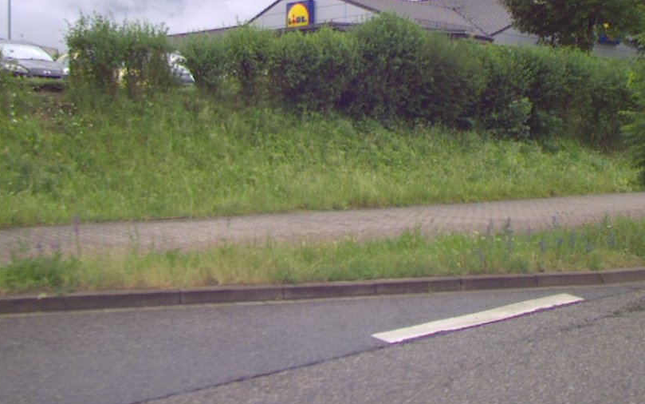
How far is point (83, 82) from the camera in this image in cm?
1620

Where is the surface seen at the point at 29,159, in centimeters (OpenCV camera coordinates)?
(-511, -72, 1367)

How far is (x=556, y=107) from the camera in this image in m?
26.2

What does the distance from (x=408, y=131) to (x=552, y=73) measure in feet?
20.7

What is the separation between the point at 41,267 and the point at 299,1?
1413 inches

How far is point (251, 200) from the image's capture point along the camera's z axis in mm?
14282

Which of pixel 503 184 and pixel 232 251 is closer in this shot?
pixel 232 251

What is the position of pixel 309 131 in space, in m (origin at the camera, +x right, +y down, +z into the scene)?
(-0.30, -1.63, 18.75)

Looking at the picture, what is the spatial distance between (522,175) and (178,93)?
8.56 meters

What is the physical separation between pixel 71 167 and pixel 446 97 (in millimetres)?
11971

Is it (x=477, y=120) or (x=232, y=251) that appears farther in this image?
(x=477, y=120)

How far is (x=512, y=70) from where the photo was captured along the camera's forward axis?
2425 cm

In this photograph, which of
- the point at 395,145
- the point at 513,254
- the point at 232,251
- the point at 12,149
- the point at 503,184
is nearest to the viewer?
the point at 232,251

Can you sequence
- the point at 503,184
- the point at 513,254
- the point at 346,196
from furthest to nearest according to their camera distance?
the point at 503,184
the point at 346,196
the point at 513,254

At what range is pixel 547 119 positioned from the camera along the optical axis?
25.3 meters

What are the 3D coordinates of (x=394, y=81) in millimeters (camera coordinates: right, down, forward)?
(1982, -3171, 21629)

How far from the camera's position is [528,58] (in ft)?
81.2

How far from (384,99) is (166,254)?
14.4 metres

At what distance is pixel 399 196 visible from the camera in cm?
1647

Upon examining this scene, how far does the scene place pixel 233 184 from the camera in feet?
51.3

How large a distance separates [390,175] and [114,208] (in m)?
7.37

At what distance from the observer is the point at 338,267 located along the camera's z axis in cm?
818

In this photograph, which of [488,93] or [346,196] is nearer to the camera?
[346,196]
